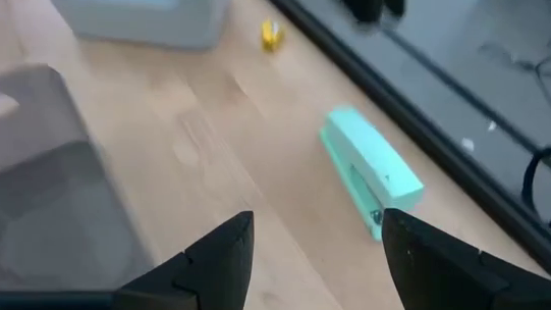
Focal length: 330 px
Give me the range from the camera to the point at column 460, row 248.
It's 7.3 cm away.
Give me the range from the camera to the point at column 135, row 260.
It's 25.7 cm away.
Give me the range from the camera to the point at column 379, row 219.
It's 27.1 cm away.
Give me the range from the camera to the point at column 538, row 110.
It's 153.5 cm away.
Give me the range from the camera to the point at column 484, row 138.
It's 143.0 cm away.
